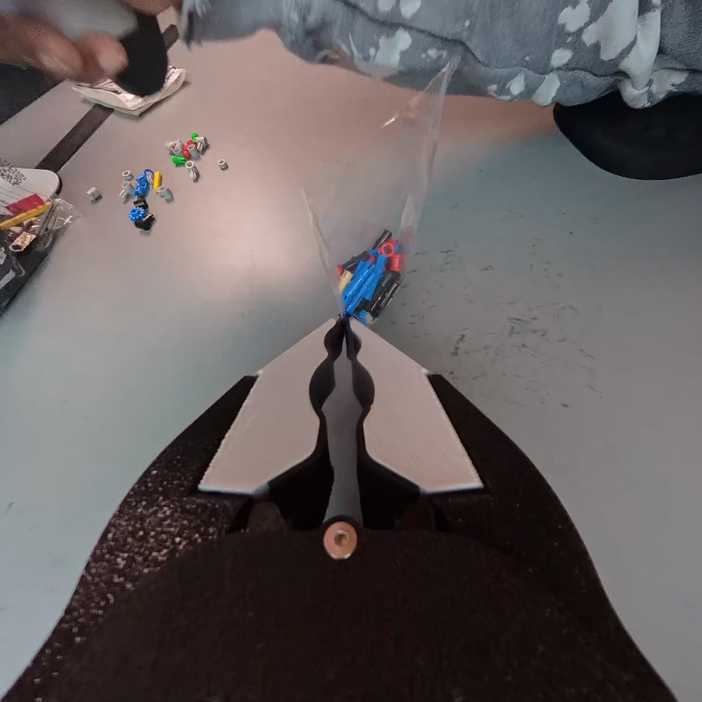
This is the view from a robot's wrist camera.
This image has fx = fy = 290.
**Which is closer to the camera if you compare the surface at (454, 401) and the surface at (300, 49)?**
The surface at (454, 401) is nearer the lens.

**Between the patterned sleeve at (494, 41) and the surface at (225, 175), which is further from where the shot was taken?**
The surface at (225, 175), it's more distant.

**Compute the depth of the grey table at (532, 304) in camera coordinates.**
Roughly 18.7 cm from the viewpoint.

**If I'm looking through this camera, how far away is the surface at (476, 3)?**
It's about 15.4 cm away.

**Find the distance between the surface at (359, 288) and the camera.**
14.8 cm or so.

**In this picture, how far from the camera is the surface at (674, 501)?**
It's 13.8 cm away.

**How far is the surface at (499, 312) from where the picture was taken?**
Looks like 18.6 cm.

